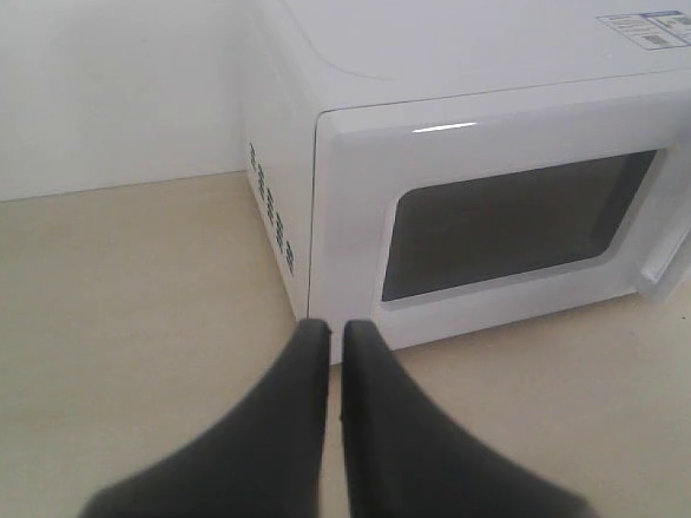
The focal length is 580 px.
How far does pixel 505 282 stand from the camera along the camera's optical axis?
19.87 inches

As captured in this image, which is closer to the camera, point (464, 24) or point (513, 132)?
point (513, 132)

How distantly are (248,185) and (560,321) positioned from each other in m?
0.385

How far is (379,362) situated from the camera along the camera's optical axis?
9.8 centimetres

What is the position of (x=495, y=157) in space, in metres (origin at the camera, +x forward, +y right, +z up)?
(0.374, 0.098, 0.066)

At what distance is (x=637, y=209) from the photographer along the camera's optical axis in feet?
1.569

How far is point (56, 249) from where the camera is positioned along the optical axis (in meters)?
0.612

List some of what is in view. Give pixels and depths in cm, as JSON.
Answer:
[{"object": "microwave", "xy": [466, 41], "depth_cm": 42.2}]

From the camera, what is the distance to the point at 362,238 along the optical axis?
0.400 m

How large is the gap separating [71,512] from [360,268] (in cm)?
27.0

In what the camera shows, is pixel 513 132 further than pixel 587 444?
No

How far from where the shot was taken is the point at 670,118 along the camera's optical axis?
401 millimetres

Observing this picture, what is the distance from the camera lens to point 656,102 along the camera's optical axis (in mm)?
386

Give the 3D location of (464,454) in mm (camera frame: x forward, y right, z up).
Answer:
(70, 14, -23)

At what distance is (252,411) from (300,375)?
0.040 ft

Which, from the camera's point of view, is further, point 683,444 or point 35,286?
point 35,286

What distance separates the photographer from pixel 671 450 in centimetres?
48.8

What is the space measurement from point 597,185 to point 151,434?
399mm
